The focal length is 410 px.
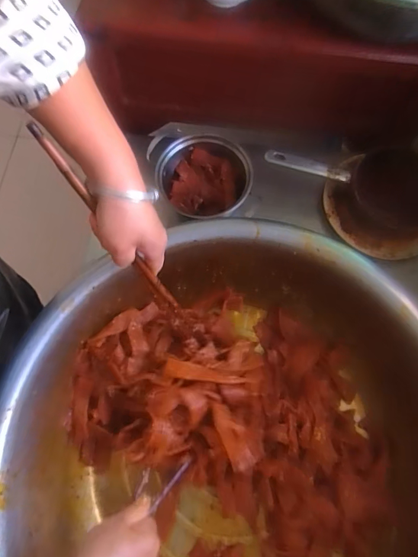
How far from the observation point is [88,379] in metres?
0.599

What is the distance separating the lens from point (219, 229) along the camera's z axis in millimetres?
538

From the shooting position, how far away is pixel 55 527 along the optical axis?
56.0cm

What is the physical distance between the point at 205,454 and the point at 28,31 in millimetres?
492

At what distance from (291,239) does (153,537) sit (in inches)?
14.26

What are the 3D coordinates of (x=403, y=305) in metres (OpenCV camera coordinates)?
(0.237, 0.028, 0.510)

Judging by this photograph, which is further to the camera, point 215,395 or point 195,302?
point 195,302

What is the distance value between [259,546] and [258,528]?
0.062 feet

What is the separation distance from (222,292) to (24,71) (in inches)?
16.99

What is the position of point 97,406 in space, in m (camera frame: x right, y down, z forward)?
(-0.154, 0.169, 0.591)

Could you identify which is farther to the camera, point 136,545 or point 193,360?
point 193,360

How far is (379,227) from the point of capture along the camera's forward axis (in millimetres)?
683

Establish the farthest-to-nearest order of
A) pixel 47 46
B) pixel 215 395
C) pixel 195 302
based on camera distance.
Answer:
pixel 195 302 → pixel 215 395 → pixel 47 46

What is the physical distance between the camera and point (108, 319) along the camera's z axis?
0.591m

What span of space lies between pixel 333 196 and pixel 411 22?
305 mm

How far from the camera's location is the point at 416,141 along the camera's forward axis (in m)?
0.727

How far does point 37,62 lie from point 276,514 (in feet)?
1.998

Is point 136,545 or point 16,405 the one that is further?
point 16,405

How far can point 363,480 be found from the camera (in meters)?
0.597

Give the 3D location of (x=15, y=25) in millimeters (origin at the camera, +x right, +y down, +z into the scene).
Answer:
(-150, -197, 288)

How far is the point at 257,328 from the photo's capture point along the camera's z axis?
2.191 feet

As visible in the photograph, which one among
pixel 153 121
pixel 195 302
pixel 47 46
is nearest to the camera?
pixel 47 46

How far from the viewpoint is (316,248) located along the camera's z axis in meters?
0.531
